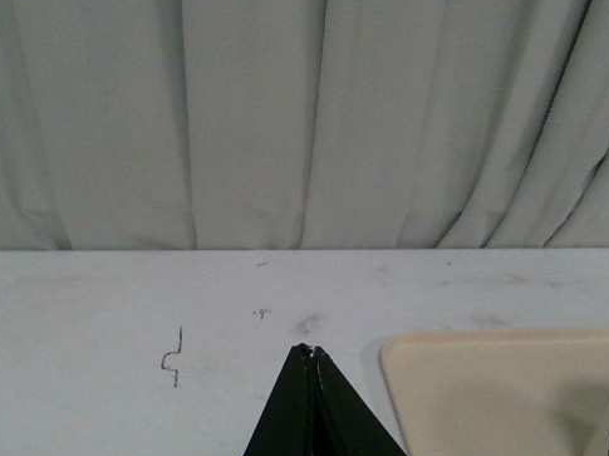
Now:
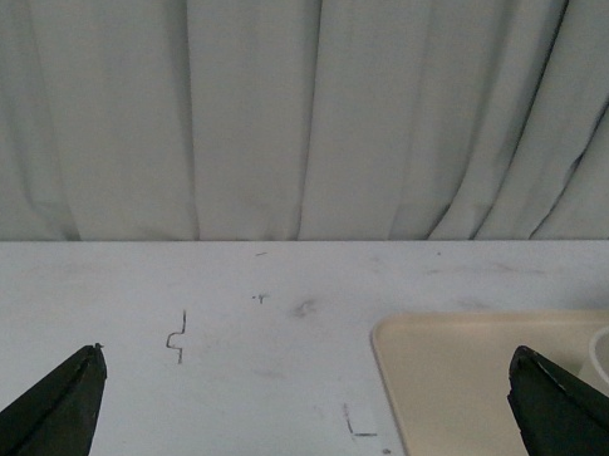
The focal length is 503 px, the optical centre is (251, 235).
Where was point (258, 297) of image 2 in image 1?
[258, 312]
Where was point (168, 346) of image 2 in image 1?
[163, 367]
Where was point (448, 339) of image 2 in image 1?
[462, 359]
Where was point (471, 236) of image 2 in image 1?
[483, 245]
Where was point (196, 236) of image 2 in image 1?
[193, 245]
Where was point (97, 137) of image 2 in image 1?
[87, 143]
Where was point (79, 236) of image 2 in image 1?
[70, 246]
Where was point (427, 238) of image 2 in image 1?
[436, 246]
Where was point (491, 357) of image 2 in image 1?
[508, 379]
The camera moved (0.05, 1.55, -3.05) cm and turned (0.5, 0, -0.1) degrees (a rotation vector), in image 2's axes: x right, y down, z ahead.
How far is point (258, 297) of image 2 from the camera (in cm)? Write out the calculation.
Match in image 1: (258, 312)
Lens distortion: small
Corrected for the turn = (258, 312) rotated by (-0.5, 0, 0.1) degrees = (258, 317)
Shift in y = 317 - 297 = 20 px
Pixels from centre = 317 - 235 = 82 px
Depth = (focal length × move down - pixels from centre × move ahead) / shift = (503 × 1.55 - 82 × (-3.05)) / 20 = (779.65 - (-250.1)) / 20 = 1029.75 / 20 = 51.5 cm
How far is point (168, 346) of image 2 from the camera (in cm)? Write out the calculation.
Match in image 1: (163, 367)
Lens distortion: small
Corrected for the turn = (163, 367) rotated by (-0.5, 0, 0.1) degrees = (163, 372)
Shift in y = 372 - 346 = 26 px
Pixels from centre = 372 - 235 = 137 px
Depth = (focal length × move down - pixels from centre × move ahead) / shift = (503 × 1.55 - 137 × (-3.05)) / 26 = (779.65 - (-417.85)) / 26 = 1197.5 / 26 = 46.1 cm
